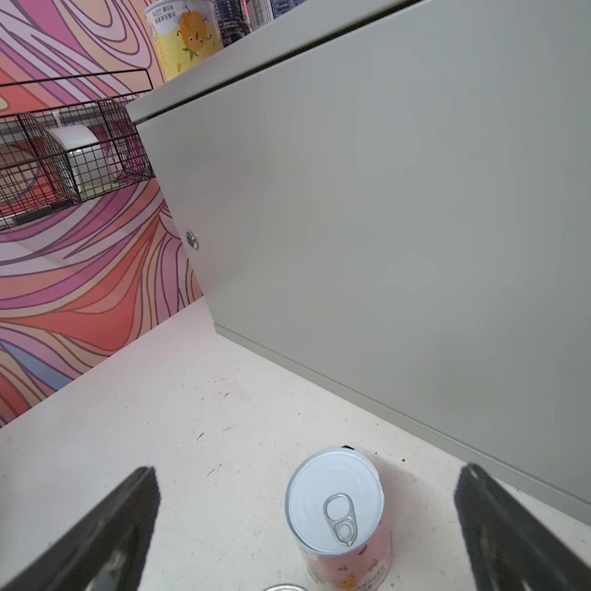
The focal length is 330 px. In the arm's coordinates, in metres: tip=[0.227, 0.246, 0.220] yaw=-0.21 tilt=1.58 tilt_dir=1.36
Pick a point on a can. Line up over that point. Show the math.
Can: pixel (337, 518)
Spot straight below the gripper: below the picture
Gap right in the picture: about -0.009 m
Gap up in the picture: about 0.081 m
Picture right, in the arm's axes = (cos(yaw), sin(yaw)) = (cos(-0.21), sin(-0.21)) = (0.978, -0.208)
Picture up, in the arm's axes = (-sin(yaw), cos(yaw)) = (0.208, 0.978)
Move = gap right * picture right + gap up * picture up = -0.009 * (0.978, -0.208) + 0.081 * (0.208, 0.978) = (0.008, 0.081) m
New position = tip + move = (0.227, 0.246) + (0.008, 0.081) = (0.235, 0.327) m
Distance to move = sqrt(0.008^2 + 0.081^2) = 0.081 m
Lined up to begin with (within 0.02 m)? 0.081 >= 0.02, so no
